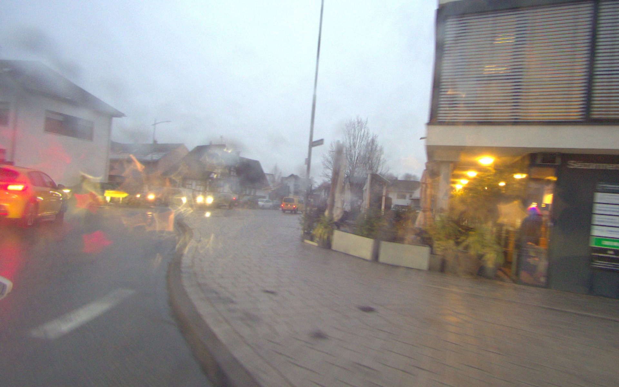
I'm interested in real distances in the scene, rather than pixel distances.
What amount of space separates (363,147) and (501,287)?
21.3m

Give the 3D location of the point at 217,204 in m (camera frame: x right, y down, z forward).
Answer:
(-8.21, 0.19, 28.05)

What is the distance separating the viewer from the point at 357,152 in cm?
2727

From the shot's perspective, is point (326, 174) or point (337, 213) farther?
point (326, 174)

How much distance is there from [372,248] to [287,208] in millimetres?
32111

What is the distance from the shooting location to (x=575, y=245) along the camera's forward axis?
6883 millimetres

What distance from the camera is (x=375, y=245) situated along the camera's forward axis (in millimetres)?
8206

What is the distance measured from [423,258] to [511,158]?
3.35 meters

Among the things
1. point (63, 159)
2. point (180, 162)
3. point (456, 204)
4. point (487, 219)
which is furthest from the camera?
point (180, 162)

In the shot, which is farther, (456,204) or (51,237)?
(456,204)

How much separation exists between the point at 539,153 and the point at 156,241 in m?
9.18

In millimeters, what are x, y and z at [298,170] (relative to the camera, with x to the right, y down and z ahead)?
(-419, -987, 10322)

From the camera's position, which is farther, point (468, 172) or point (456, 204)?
point (456, 204)

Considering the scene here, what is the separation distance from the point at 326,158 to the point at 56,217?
20.0 meters

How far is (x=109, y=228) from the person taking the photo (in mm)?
9211

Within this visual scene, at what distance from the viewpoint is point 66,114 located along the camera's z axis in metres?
26.4

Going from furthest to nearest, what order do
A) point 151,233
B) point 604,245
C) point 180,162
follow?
point 180,162
point 151,233
point 604,245

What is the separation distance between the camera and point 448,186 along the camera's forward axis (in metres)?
7.99

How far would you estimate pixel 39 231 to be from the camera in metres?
7.48

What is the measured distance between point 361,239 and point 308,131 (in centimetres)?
392

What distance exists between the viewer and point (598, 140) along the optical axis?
6.29 m

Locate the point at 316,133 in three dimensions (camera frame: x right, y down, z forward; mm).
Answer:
(164, -2093, 10142)

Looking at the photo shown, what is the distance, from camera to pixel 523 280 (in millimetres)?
7358
